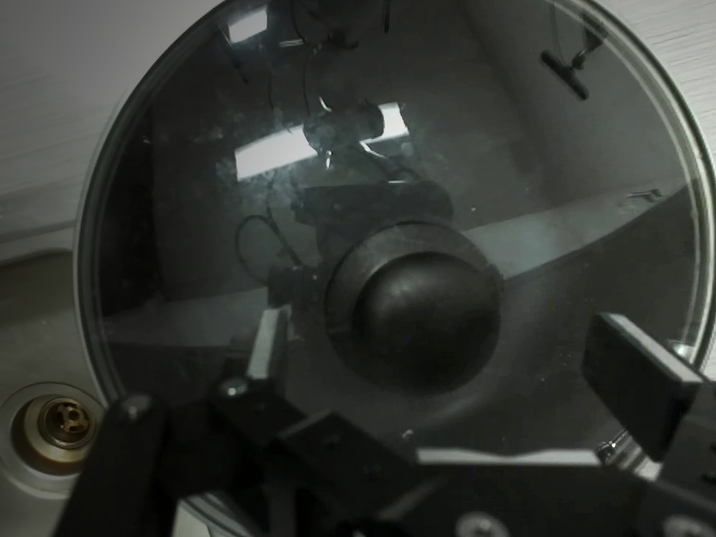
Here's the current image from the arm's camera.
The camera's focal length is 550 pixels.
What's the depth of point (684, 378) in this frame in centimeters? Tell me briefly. Somewhere near 12.7 cm.
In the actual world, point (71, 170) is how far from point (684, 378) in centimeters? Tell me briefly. Straight line: 30.6 cm.
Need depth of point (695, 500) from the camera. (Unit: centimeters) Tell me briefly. Somewhere near 8.1 cm.
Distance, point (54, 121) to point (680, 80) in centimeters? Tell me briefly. Roughly 35.5 cm.
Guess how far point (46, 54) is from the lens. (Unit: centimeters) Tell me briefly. 29.2 cm.
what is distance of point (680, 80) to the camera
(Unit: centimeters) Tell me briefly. 32.1 cm from the camera.
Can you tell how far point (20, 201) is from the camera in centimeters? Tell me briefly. Looks like 30.4 cm.
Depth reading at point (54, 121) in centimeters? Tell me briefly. Around 29.8 cm.
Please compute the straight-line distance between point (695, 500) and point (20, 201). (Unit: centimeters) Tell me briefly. Somewhere around 33.6 cm.
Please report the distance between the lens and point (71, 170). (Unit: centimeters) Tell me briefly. 30.4 cm from the camera.
